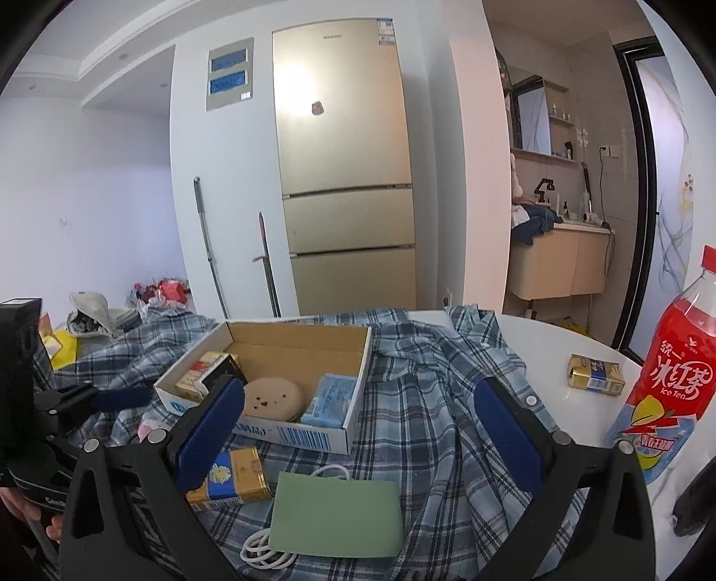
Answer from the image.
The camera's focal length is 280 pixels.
Input: What's the camera's distance to the surface at x=229, y=80? Measure in inches.
Output: 46.7 inches
Input: Taking depth into account, what's the distance between the surface at x=372, y=272 and the surface at x=229, y=80? Measure in inches.
Output: 60.6 inches
Input: Estimate the true distance between the surface at x=302, y=397 and the surface at x=255, y=391. Measure in inches.
Output: 2.3 inches
Input: Could you work out the distance between the surface at x=574, y=336 and the surface at x=152, y=156? Measure in inches.
Output: 154.0 inches
